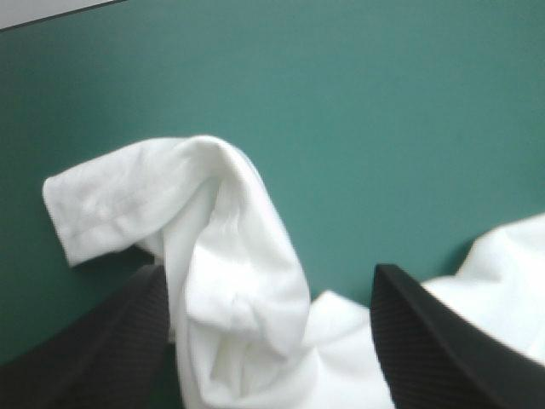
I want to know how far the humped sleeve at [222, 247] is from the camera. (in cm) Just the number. 18.8
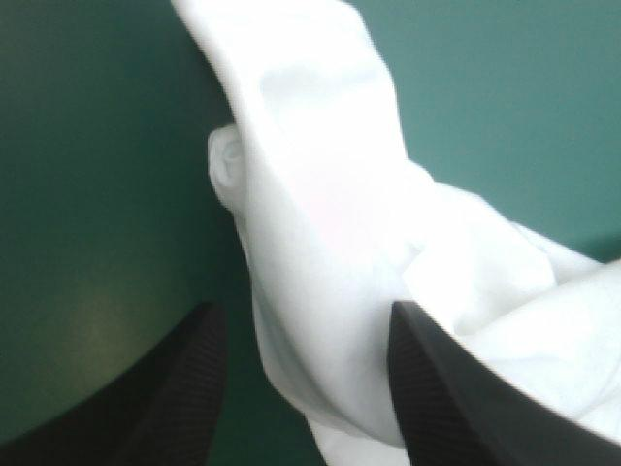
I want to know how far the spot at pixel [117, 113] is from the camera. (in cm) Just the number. 17.0
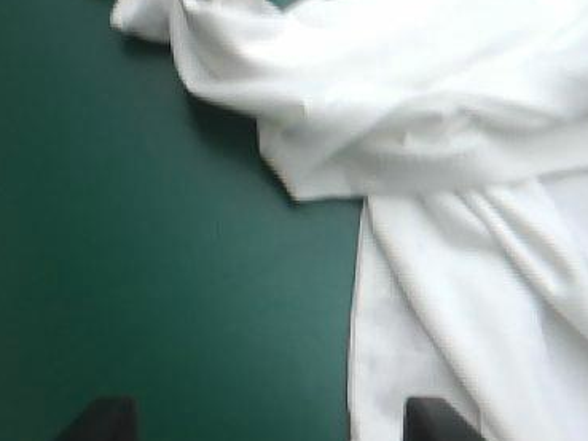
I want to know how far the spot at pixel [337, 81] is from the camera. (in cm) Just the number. 36.4
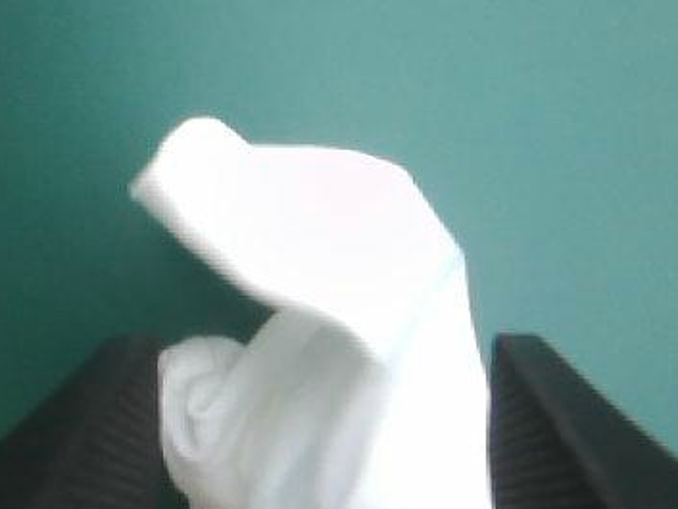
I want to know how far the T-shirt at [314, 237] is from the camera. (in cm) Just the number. 18.1
